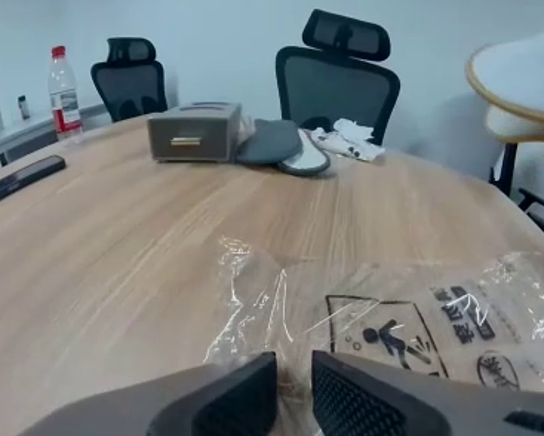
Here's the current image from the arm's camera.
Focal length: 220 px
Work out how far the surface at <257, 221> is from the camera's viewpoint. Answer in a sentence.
The camera is separated from the surface at <257, 221> by 21.4 cm.

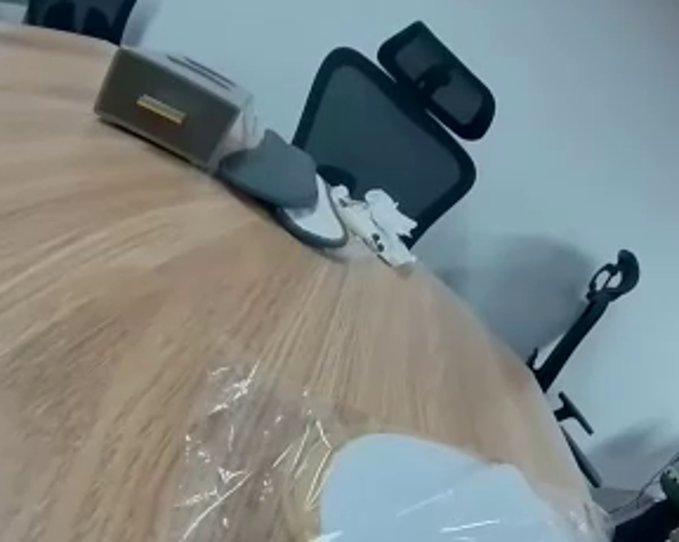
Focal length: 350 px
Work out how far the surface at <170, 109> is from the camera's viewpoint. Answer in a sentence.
The camera is separated from the surface at <170, 109> by 29.8 cm.

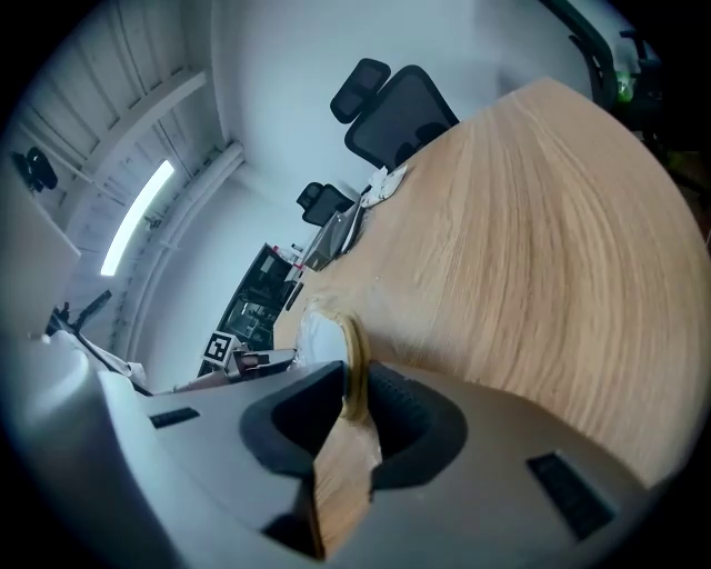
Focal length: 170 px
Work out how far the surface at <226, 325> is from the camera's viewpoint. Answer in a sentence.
The camera is separated from the surface at <226, 325> by 237.8 cm.

